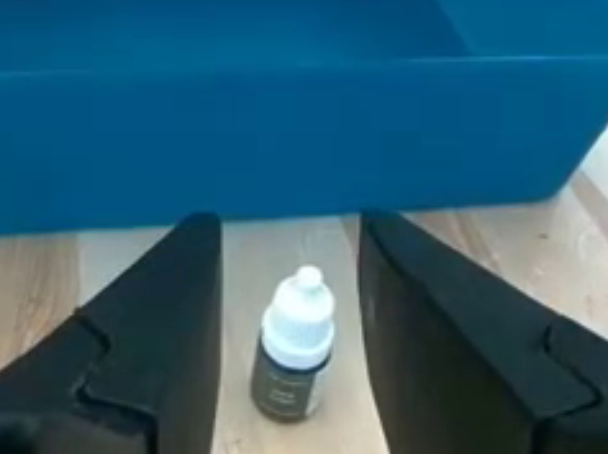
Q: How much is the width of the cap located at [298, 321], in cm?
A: 1.6
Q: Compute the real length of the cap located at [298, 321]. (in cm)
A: 2.4
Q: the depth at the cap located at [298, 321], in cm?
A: 20.1
